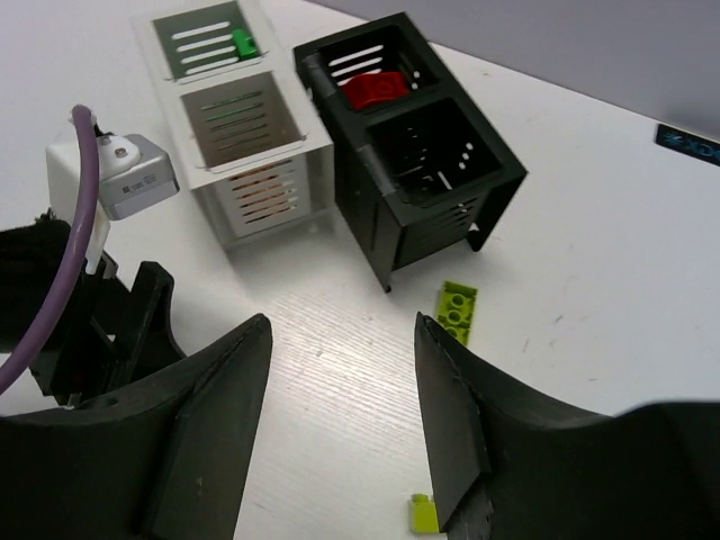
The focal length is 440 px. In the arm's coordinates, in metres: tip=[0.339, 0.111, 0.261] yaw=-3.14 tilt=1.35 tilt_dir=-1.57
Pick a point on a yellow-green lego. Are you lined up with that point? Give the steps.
Yellow-green lego: at (456, 308)
Going straight down, the gripper lands at: (344, 425)
Gap right in the image ~ 0.096 m
Gap up in the image ~ 0.097 m
Image right, in the arm's axes = (cos(yaw), sin(yaw)) = (cos(-3.14), sin(-3.14)) = (-1.000, -0.002)
Image up, in the arm's axes = (-sin(yaw), cos(yaw)) = (0.002, -1.000)
Move = gap right * image right + gap up * image up = 0.096 * (-1.000, -0.002) + 0.097 * (0.002, -1.000) = (-0.096, -0.097) m
Goal = tip + move = (0.339, 0.111) + (-0.096, -0.097) = (0.243, 0.014) m
Length of the move = sqrt((-0.096)**2 + (-0.097)**2) = 0.136 m
Lined up (within 0.02 m)? 0.136 >= 0.02, so no
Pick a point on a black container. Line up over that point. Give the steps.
Black container: at (429, 177)
Going straight down, the gripper lands at: (344, 425)
Gap right in the image ~ 0.077 m
Gap up in the image ~ 0.231 m
Image right, in the arm's axes = (cos(yaw), sin(yaw)) = (cos(-3.14), sin(-3.14)) = (-1.000, -0.002)
Image up, in the arm's axes = (-sin(yaw), cos(yaw)) = (0.002, -1.000)
Move = gap right * image right + gap up * image up = 0.077 * (-1.000, -0.002) + 0.231 * (0.002, -1.000) = (-0.077, -0.231) m
Goal = tip + move = (0.339, 0.111) + (-0.077, -0.231) = (0.262, -0.120) m
Length of the move = sqrt((-0.077)**2 + (-0.231)**2) = 0.243 m
Already lined up (within 0.02 m)? 0.243 >= 0.02, so no
